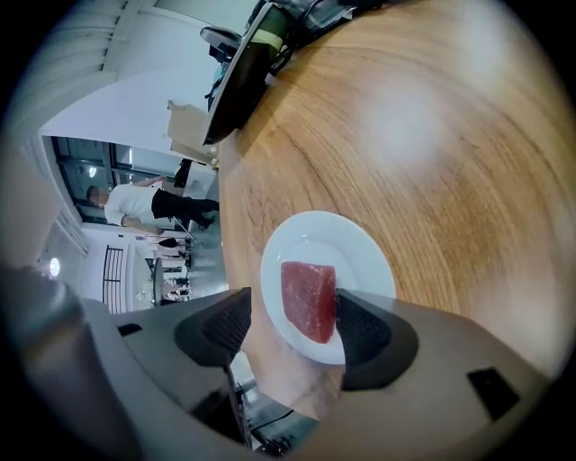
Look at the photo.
Tell which is farther away: the point at [363, 234] or the point at [224, 222].
Answer:
point at [224, 222]
Tell which is farther away: the point at [343, 246] or the point at [208, 179].
Answer:
point at [208, 179]
Tell which is farther away: the point at [216, 247] or the point at [292, 280].
Answer:
point at [216, 247]
At what distance from the camera does the plate at [360, 248] appear in centimeters?
Answer:
9.7
